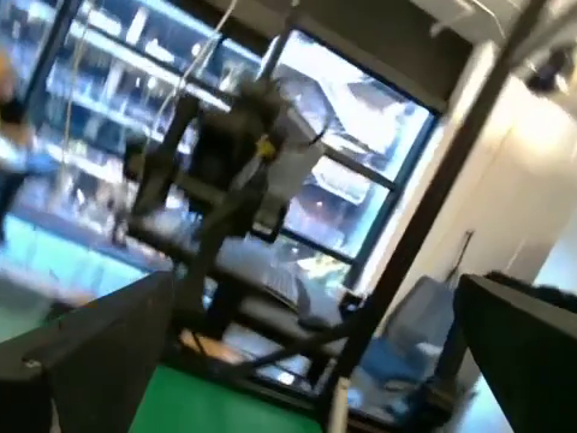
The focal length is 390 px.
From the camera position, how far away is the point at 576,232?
3.215 metres

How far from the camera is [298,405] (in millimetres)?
790

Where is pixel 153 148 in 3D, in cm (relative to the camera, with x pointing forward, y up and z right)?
(40.3, 7.0, -14.0)

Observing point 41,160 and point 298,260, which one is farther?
point 298,260

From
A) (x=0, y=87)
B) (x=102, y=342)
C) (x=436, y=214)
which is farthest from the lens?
(x=0, y=87)

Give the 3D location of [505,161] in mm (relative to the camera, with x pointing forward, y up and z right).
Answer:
(3251, 455, 1805)

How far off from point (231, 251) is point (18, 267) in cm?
55.0

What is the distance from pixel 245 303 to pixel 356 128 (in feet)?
8.892

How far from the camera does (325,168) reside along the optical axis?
3.520 meters

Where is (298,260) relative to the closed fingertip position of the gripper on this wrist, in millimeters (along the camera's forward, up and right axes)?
(3528, -389, 85)

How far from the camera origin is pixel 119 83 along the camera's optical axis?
3005 mm

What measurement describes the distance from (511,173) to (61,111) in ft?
11.982

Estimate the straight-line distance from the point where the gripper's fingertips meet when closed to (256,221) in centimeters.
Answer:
28.1

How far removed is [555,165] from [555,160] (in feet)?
0.132

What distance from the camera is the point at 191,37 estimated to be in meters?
3.033

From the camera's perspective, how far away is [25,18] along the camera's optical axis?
8.898ft

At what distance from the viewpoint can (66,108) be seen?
296.2cm

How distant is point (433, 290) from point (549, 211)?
5.090 ft

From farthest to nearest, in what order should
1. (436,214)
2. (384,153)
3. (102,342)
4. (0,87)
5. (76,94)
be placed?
(384,153), (76,94), (0,87), (436,214), (102,342)

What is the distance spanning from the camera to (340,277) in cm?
371.3

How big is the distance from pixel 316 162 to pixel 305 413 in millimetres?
939

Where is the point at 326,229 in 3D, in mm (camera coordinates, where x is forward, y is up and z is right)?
(3638, -118, 351)

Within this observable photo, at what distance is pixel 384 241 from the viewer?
11.647 ft

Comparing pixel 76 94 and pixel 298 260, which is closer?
pixel 76 94

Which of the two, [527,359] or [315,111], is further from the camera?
[315,111]

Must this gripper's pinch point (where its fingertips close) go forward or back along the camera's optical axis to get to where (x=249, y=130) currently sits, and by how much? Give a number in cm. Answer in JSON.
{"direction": "forward", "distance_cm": 28.6}

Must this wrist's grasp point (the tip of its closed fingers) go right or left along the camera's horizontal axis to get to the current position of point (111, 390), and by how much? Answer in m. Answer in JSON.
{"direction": "left", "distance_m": 0.042}
